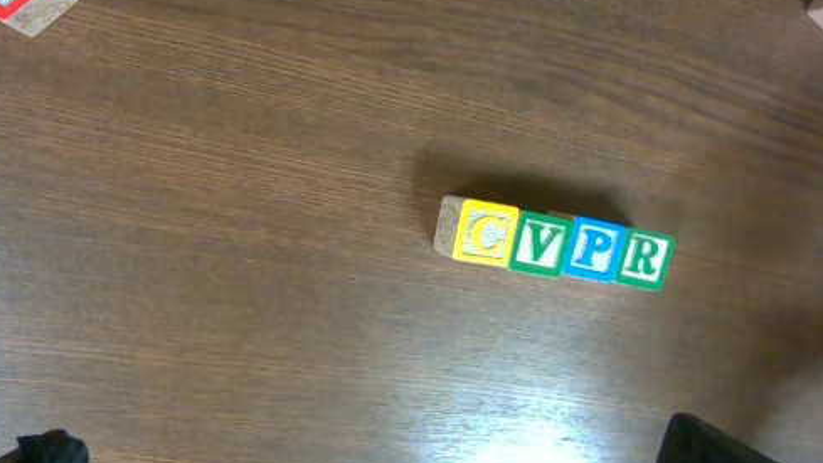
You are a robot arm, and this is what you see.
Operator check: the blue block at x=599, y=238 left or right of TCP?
Right.
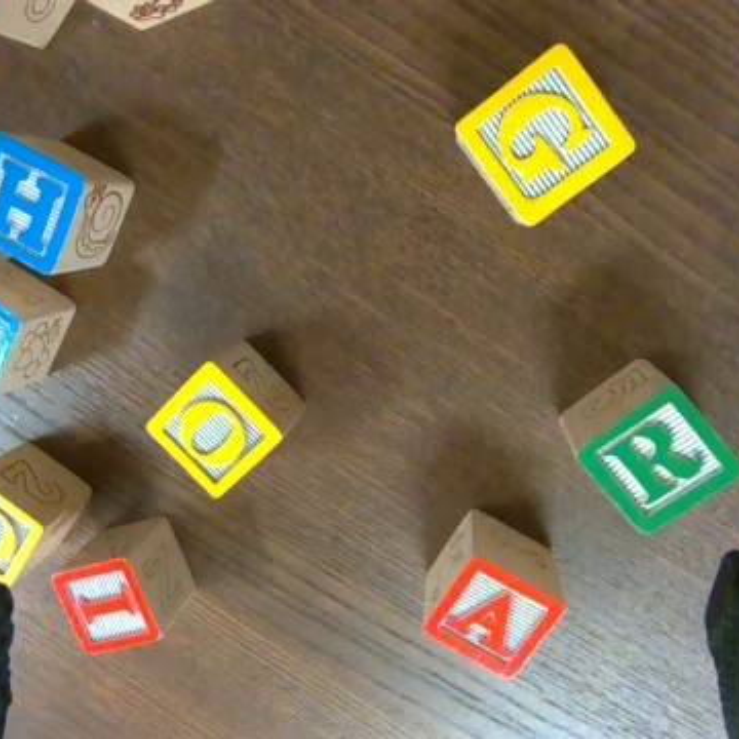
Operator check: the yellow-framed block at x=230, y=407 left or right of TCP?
Left.
